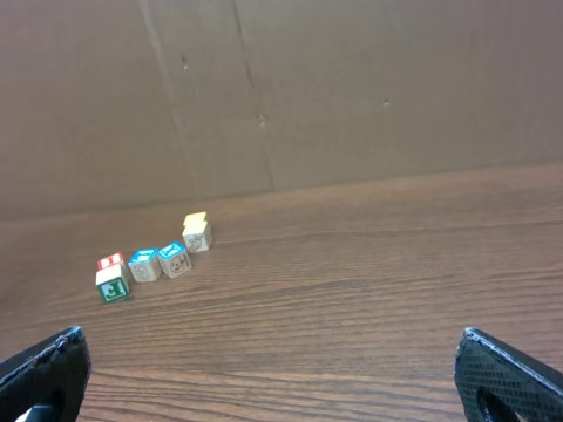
<question>How far across, left or right, is the yellow cube at pixel [196, 223] from the jaws?
A. left: 10.5 cm B. right: 10.5 cm</question>
<answer>A.</answer>
<question>In the direction the gripper is pointing, how far off is the green-print block at pixel [112, 287]?
A. 29.8 cm B. 60.9 cm</question>
<answer>A.</answer>
<question>How far in the gripper's pointing direction does the yellow cube at pixel [196, 223] lie beyond the fingertips?
A. 11.5 cm B. 40.1 cm C. 21.5 cm D. 6.2 cm</question>
<answer>B.</answer>
<question>The gripper needs to line up with the green-print block at pixel [112, 287]; what side-to-side move does that take?
A. left: 19.0 cm B. right: 19.0 cm</question>
<answer>A.</answer>
